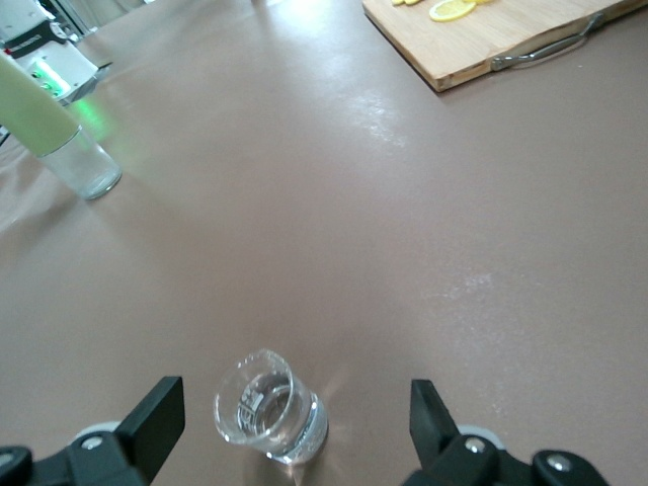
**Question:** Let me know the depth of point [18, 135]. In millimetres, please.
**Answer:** 486 mm.

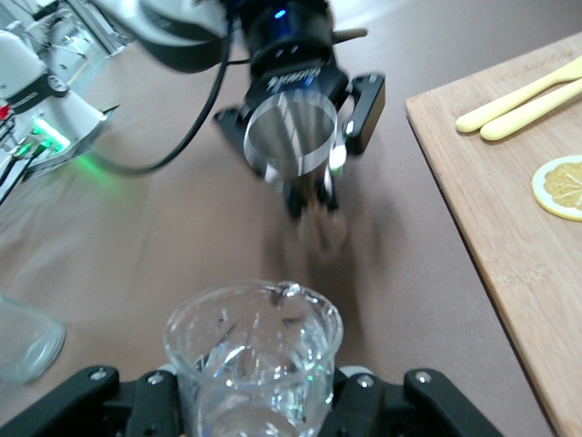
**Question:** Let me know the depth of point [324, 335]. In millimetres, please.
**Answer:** 143 mm.

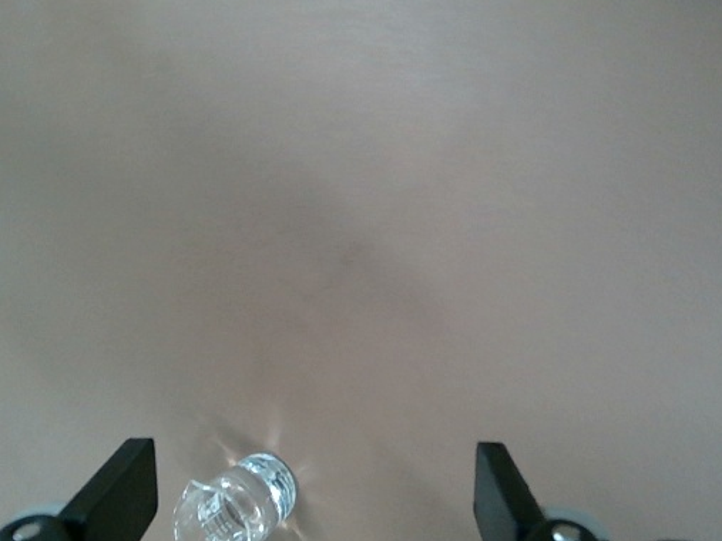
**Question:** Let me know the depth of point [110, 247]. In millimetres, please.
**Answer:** 381 mm.

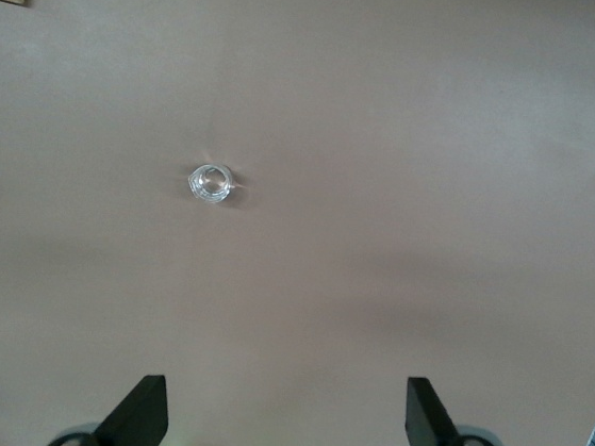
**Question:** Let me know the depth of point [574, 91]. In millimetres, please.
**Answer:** 574 mm.

